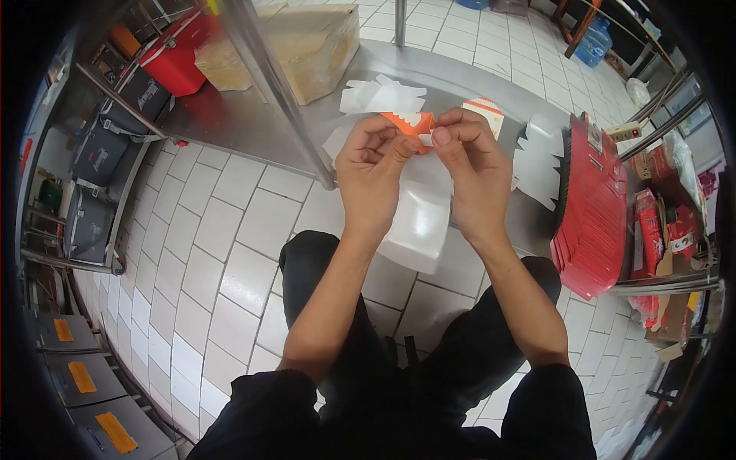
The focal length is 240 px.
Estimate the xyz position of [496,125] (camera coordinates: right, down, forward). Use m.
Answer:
(0.300, -0.244, 0.487)

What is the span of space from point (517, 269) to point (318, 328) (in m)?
0.242

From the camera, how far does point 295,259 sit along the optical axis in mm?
369

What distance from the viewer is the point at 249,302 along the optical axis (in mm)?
675

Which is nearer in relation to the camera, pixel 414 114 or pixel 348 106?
pixel 414 114

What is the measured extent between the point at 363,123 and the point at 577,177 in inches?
22.11

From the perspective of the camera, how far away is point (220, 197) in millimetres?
755

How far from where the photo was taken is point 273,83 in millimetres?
242

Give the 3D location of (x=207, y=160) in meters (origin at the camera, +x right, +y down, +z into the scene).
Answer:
(-0.713, -0.278, 0.797)

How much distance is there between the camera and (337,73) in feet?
1.992

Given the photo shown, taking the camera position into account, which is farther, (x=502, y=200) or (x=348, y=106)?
(x=348, y=106)

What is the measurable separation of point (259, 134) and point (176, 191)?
59.6 cm

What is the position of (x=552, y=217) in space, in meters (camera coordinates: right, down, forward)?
(0.496, -0.021, 0.519)

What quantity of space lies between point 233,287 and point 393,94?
0.804 metres

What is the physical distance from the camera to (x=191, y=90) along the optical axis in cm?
64.2

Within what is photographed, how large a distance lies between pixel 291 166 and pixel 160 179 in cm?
90.3

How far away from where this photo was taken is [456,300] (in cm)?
64.0

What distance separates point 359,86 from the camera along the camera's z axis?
0.617m

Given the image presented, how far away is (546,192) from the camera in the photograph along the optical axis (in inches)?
20.89

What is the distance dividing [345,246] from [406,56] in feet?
2.595
